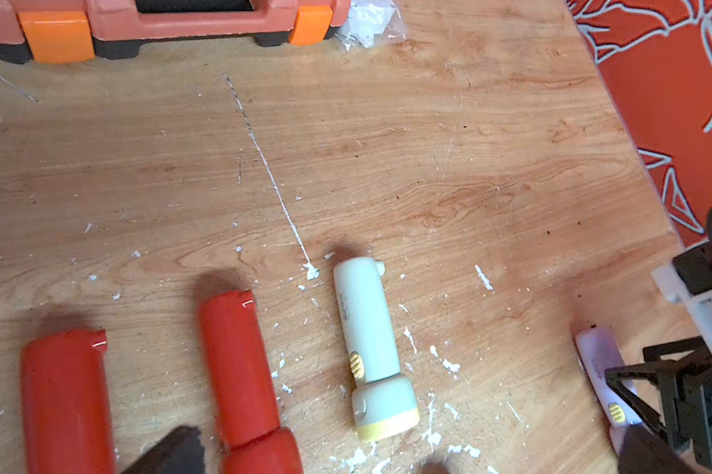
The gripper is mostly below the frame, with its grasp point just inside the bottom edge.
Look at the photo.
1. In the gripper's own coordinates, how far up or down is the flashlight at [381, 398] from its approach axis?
down by 14.9 centimetres
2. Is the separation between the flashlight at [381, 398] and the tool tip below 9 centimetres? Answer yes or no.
no
